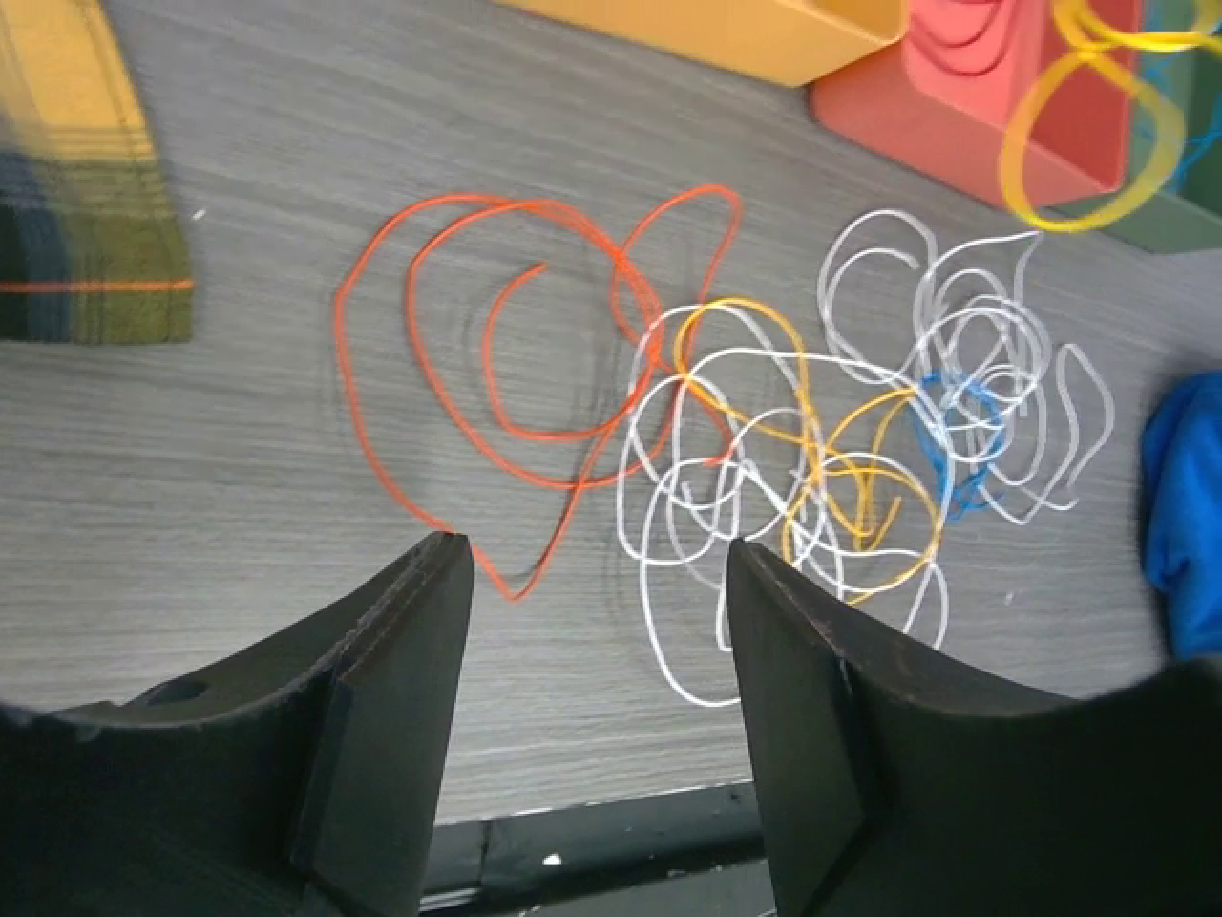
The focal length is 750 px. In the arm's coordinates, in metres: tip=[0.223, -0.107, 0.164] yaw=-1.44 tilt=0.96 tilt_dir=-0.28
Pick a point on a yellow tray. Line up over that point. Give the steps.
Yellow tray: at (787, 42)
Spot straight below the gripper: (396, 500)
Offset right in the picture ≈ 0.151 m
Offset up in the picture ≈ 0.190 m
Picture right, in the arm's axes = (cos(yaw), sin(yaw)) = (cos(-1.44), sin(-1.44)) = (0.130, -0.991)
Picture up, in the arm's axes = (-sin(yaw), cos(yaw)) = (0.991, 0.130)
Move = offset right · picture right + offset up · picture up = 0.151 · (0.130, -0.991) + 0.190 · (0.991, 0.130) = (0.208, -0.125) m
Target = tip + move = (0.223, -0.107) + (0.208, -0.125) = (0.431, -0.232) m
Length of the move = √(0.208² + (-0.125)²) = 0.243 m
Lined up to begin with (within 0.02 m)? 0.243 ≥ 0.02, so no
